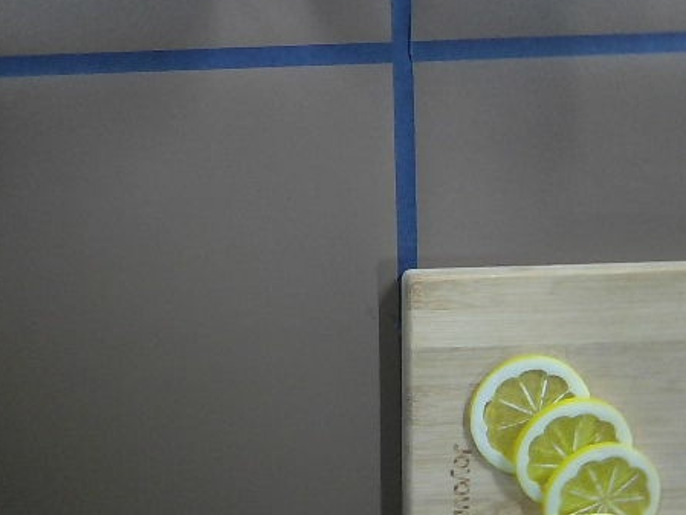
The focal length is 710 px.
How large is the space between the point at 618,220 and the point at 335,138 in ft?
0.480

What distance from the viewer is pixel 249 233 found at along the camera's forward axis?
1.140 ft

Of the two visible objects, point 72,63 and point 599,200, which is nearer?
point 72,63

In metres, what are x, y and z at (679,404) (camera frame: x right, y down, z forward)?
(0.164, 0.072, 0.360)

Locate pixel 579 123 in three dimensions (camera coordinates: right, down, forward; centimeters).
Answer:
(11.6, -6.6, 35.1)

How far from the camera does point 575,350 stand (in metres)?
0.352

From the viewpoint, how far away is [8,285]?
0.343 m

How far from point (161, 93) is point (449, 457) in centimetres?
22.6

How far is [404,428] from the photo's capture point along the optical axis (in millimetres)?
356

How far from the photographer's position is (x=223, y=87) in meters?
0.337

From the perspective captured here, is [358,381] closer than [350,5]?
No

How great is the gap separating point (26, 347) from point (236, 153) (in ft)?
0.464

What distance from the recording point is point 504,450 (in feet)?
1.155

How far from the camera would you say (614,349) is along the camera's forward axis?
353 millimetres

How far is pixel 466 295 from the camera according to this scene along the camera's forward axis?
1.131 feet

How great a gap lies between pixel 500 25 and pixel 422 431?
201mm

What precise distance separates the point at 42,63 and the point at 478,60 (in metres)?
0.210

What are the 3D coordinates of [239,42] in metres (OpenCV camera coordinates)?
(-0.050, -0.103, 0.335)

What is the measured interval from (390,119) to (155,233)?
128 millimetres

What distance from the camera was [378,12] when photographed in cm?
33.8

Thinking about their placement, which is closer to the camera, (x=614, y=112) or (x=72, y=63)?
(x=72, y=63)
